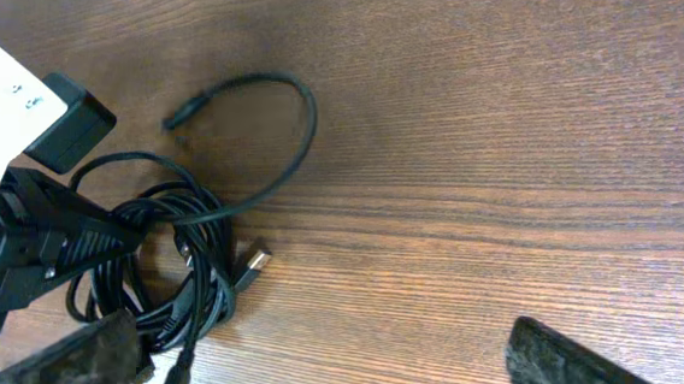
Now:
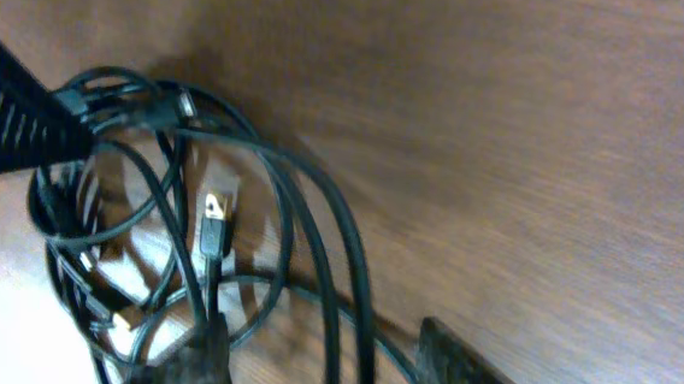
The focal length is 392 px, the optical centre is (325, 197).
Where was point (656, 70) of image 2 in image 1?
[310, 14]
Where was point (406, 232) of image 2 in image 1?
[233, 143]
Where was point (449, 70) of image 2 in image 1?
[230, 54]
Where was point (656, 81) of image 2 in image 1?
[312, 18]
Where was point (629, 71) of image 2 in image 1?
[301, 19]
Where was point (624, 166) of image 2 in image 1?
[313, 60]
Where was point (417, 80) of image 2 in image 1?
[217, 66]
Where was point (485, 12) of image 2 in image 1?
[237, 21]
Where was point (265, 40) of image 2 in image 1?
[140, 81]
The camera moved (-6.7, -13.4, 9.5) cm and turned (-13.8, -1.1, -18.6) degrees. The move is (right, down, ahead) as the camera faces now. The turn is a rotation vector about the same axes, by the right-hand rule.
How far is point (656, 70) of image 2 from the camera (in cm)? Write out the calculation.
In image 1: (310, 14)
Lens distortion: small
With the camera's turn undone = (310, 14) rotated by (13.8, 1.1, 18.6) degrees = (401, -110)
Shift in x = 401 - 656 = -255 px
Pixels from centre = 401 - 325 = 76 px
Depth = (focal length * move right - pixels from centre * move ahead) / shift = (392 * (-6.7) - 76 * 9.5) / (-255) = (-2626.4 - 722) / (-255) = -3348.4 / (-255) = 13.1 cm
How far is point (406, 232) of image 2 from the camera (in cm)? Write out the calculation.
In image 1: (233, 143)
Lens distortion: small
With the camera's turn undone = (233, 143) rotated by (13.8, 1.1, 18.6) degrees = (274, 15)
Shift in y = 15 - 232 = -217 px
Pixels from centre = 15 - 197 = -182 px
Depth = (focal length * move down - pixels from centre * move ahead) / shift = (392 * (-13.4) - (-182) * 9.5) / (-217) = (-5252.8 - (-1729)) / (-217) = -3523.8 / (-217) = 16.2 cm
